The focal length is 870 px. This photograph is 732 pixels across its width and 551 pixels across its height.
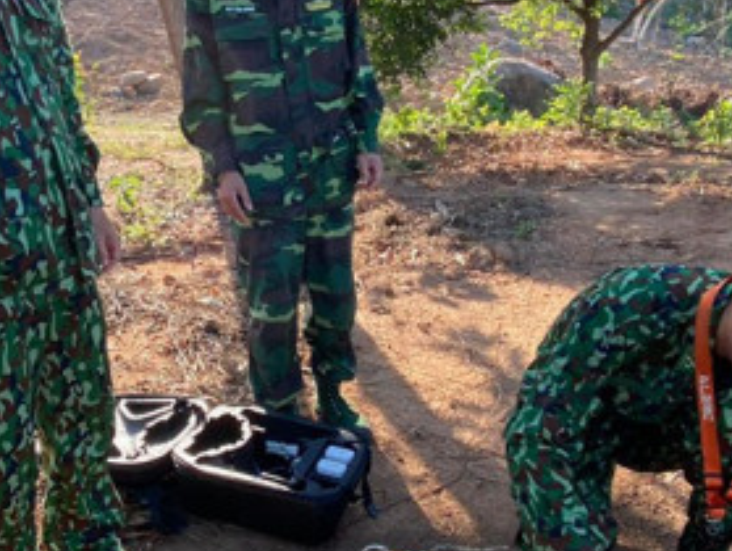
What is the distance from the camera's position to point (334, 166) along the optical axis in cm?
308

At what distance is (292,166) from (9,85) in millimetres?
1204

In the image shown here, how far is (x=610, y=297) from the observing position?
2.14m

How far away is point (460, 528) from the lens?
2.92 m

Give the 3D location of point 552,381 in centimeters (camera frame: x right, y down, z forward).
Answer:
(43, 25, 213)

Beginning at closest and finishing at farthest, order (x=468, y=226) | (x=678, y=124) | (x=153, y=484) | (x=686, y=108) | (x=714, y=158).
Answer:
(x=153, y=484) → (x=468, y=226) → (x=714, y=158) → (x=678, y=124) → (x=686, y=108)

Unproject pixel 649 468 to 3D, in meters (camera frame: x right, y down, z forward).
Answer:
(0.76, 0.53, 2.48)

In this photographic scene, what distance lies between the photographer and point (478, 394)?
12.7ft

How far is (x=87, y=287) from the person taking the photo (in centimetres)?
217

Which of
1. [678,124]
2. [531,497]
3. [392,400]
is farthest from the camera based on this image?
[678,124]

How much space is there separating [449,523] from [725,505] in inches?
40.1

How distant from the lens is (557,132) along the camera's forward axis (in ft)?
30.3

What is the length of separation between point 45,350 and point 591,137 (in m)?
7.67

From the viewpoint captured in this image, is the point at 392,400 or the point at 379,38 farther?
the point at 379,38

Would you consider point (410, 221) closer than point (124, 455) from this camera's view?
No

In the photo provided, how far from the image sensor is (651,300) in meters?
2.11

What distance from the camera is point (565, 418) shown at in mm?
2098

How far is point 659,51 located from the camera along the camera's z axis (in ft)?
102

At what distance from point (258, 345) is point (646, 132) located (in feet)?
23.2

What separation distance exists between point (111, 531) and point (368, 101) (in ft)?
5.63

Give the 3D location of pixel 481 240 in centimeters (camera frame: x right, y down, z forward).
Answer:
(72, -22, 578)

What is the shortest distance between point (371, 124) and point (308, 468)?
4.14 feet
